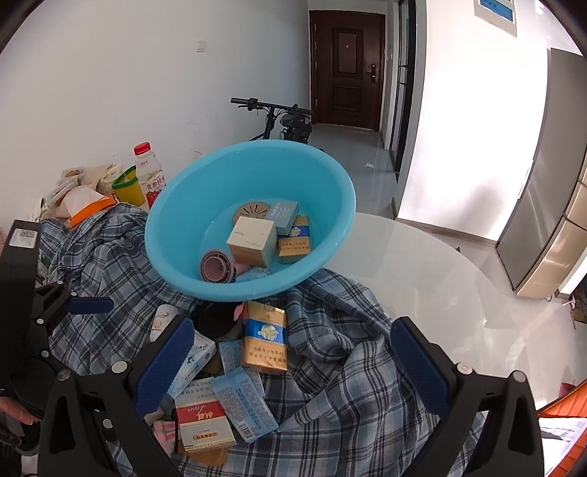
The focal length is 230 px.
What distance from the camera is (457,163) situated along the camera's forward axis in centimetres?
120.7

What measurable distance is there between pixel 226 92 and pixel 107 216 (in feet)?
4.48

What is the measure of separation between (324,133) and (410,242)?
11.447 ft

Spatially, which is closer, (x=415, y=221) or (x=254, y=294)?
(x=254, y=294)

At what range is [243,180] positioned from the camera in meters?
0.43

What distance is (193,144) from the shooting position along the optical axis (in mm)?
1208

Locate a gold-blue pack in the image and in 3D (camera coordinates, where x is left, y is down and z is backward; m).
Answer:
(264,339), at (0.034, 0.116, -0.251)

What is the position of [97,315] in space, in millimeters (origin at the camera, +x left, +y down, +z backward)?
(319, 120, -264)

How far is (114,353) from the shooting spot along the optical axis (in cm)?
24.3

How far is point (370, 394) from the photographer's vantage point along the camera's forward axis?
0.655 feet

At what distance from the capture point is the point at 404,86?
195.5cm

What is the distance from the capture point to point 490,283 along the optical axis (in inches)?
13.48

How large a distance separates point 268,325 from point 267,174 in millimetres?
278

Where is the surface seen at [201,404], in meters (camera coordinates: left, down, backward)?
(0.100, 0.179, -0.192)

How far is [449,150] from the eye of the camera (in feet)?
3.86

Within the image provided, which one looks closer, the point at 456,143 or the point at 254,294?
the point at 254,294

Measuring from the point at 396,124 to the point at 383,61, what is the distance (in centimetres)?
143.2

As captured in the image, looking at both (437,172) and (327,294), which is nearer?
(327,294)
